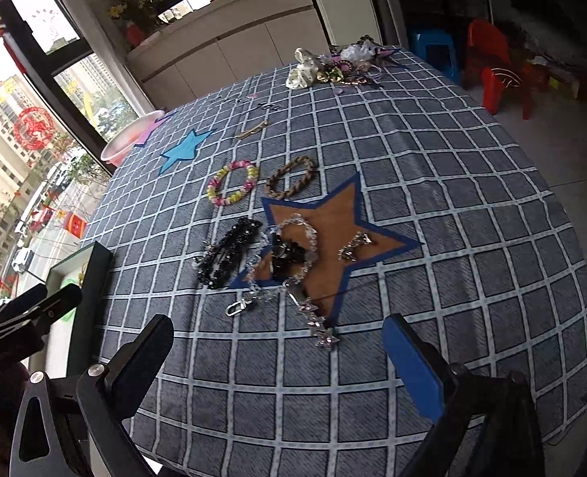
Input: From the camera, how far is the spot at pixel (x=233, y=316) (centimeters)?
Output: Approximately 19.5 cm.
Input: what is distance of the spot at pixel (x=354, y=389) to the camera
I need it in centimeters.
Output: I'd say 13.9 cm.
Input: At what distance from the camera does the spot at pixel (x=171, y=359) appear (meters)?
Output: Close to 0.185 m.
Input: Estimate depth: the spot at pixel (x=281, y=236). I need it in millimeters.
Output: 224 mm, roughly.
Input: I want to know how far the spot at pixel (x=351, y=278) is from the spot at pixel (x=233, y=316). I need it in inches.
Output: I'd say 4.0 in.
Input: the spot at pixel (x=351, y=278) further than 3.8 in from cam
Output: yes
